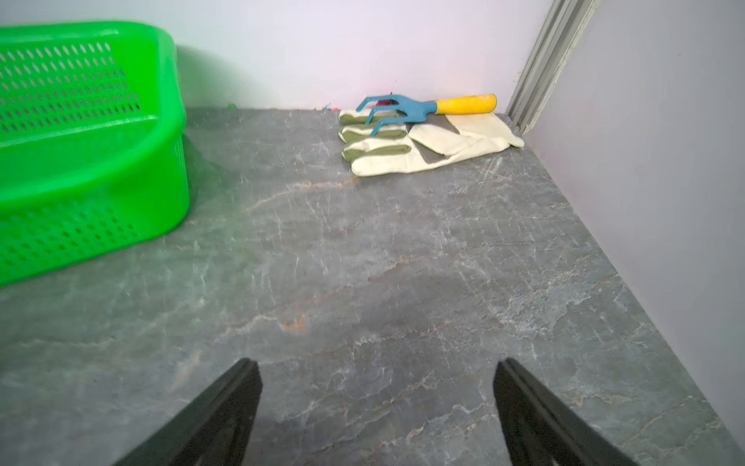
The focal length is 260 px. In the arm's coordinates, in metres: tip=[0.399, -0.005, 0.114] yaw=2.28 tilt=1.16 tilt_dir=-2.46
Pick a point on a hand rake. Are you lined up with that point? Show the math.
Hand rake: pixel (403, 109)
Where the gripper would land if lowered vertically: (363, 417)
Offset right in the image ≈ 0.046 m
Offset up in the image ≈ 0.327 m
Image right, in the arm's axes = (cos(yaw), sin(yaw)) = (cos(2.28), sin(2.28)) = (-0.651, 0.759)
Image up, in the arm's axes = (-sin(yaw), cos(yaw)) = (-0.759, -0.651)
Move = offset right × image right + offset up × image up = 0.046 × (-0.651, 0.759) + 0.327 × (-0.759, -0.651) = (-0.278, -0.178) m
Target = tip + move = (0.399, -0.005) + (-0.278, -0.178) = (0.121, -0.183) m
Length of the move = √((-0.278)² + (-0.178)²) = 0.330 m
Lined up (within 0.02 m)? 0.330 ≥ 0.02, so no
